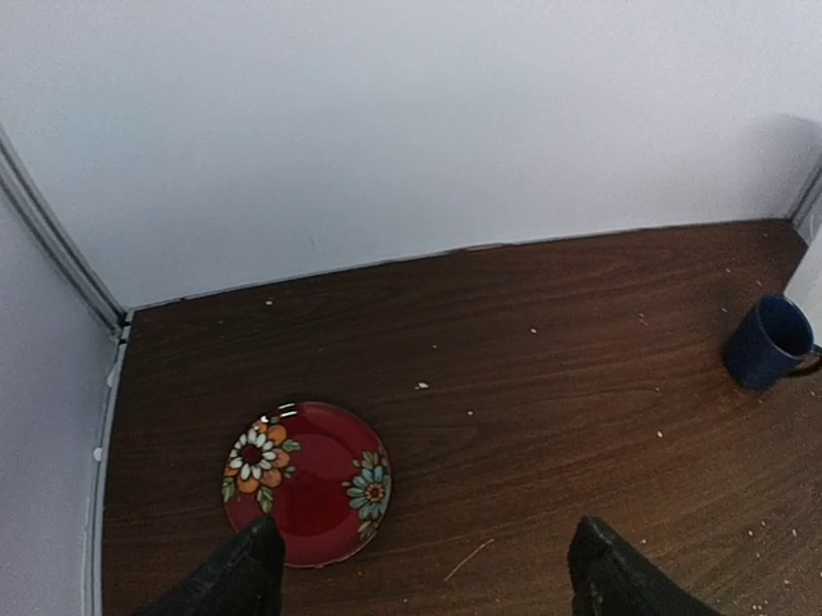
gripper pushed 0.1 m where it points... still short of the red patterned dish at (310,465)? Yes.
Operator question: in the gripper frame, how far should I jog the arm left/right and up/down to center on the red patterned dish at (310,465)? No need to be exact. Left 0.11 m, then down 0.19 m.
